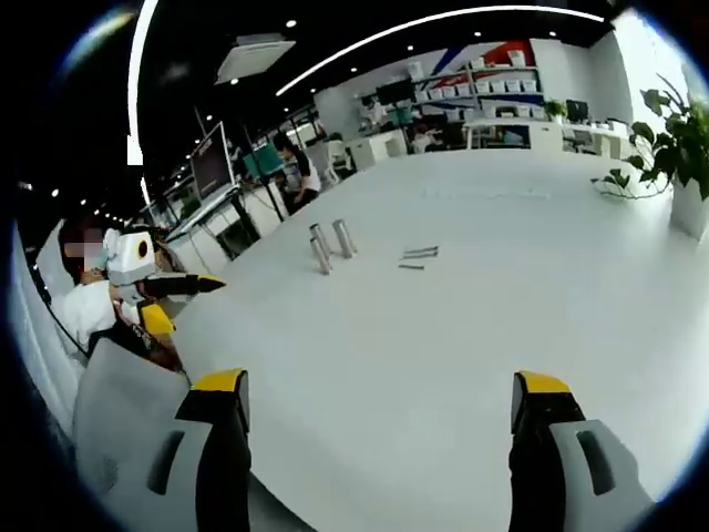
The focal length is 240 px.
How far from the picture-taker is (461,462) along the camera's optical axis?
0.11 metres

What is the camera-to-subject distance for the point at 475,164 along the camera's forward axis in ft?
1.99

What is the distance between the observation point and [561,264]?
0.727 feet

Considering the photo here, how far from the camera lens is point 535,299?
0.20m

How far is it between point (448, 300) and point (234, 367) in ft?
0.90

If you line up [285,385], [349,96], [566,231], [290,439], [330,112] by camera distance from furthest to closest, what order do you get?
[330,112] → [349,96] → [566,231] → [285,385] → [290,439]

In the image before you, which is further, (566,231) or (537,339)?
(566,231)

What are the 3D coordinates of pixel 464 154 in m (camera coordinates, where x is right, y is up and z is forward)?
(0.350, 0.425, 0.731)

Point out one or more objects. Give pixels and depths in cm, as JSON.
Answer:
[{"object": "metal pins", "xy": [345, 239], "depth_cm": 37.6}]

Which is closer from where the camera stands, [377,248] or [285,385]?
[285,385]

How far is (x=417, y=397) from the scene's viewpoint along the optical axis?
17.0 centimetres

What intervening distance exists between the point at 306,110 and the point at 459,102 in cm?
292.7

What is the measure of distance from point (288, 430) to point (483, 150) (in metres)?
0.98

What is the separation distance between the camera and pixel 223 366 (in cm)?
25.3

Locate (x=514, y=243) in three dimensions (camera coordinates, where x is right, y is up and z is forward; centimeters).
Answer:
(20.3, 3.9, 28.1)

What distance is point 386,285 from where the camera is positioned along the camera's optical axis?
0.29 m

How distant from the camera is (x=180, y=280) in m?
0.27

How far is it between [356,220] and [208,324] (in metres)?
0.36
